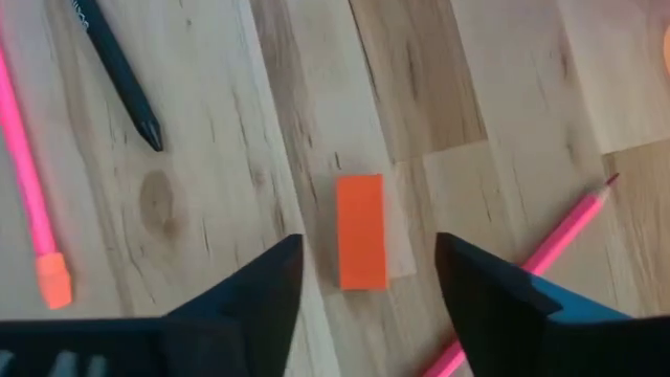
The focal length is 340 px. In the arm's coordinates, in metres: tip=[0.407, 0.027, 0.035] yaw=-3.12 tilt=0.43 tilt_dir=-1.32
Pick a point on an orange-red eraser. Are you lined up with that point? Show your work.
Orange-red eraser: pixel (363, 246)
Going straight down, the gripper lands at: (374, 236)
Error right in the picture: about -0.004 m
Error up in the picture: about -0.004 m
Picture right, in the arm's axes = (cos(yaw), sin(yaw)) = (cos(-3.12), sin(-3.12)) = (-1.000, -0.022)
Picture up, in the arm's axes = (-sin(yaw), cos(yaw)) = (0.022, -1.000)
Move = error right * picture right + error up * picture up = -0.004 * (-1.000, -0.022) + (-0.004) * (0.022, -1.000) = (0.004, 0.004) m
Goal = tip + move = (0.407, 0.027) + (0.004, 0.004) = (0.411, 0.031) m
Distance to move = sqrt(0.004^2 + 0.004^2) = 0.006 m
Lined up (within 0.02 m)? 0.006 < 0.02, so yes
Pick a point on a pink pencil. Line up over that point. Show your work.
Pink pencil: pixel (566, 233)
Going straight down, the gripper lands at: (374, 236)
Error right in the picture: about 0.081 m
Error up in the picture: about 0.002 m
Picture right, in the arm's axes = (cos(yaw), sin(yaw)) = (cos(-3.12), sin(-3.12)) = (-1.000, -0.022)
Picture up, in the arm's axes = (-sin(yaw), cos(yaw)) = (0.022, -1.000)
Move = error right * picture right + error up * picture up = 0.081 * (-1.000, -0.022) + 0.002 * (0.022, -1.000) = (-0.081, -0.004) m
Goal = tip + move = (0.407, 0.027) + (-0.081, -0.004) = (0.326, 0.023) m
Distance to move = sqrt((-0.081)^2 + (-0.004)^2) = 0.081 m
Already lined up (within 0.02 m)? 0.081 >= 0.02, so no
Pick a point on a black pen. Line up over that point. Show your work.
Black pen: pixel (117, 71)
Going straight down, the gripper lands at: (374, 236)
Error right in the picture: about -0.115 m
Error up in the picture: about 0.075 m
Picture right, in the arm's axes = (cos(yaw), sin(yaw)) = (cos(-3.12), sin(-3.12)) = (-1.000, -0.022)
Picture up, in the arm's axes = (-sin(yaw), cos(yaw)) = (0.022, -1.000)
Move = error right * picture right + error up * picture up = -0.115 * (-1.000, -0.022) + 0.075 * (0.022, -1.000) = (0.117, -0.072) m
Goal = tip + move = (0.407, 0.027) + (0.117, -0.072) = (0.524, -0.045) m
Distance to move = sqrt(0.117^2 + (-0.072)^2) = 0.137 m
Already lined up (within 0.02 m)? 0.137 >= 0.02, so no
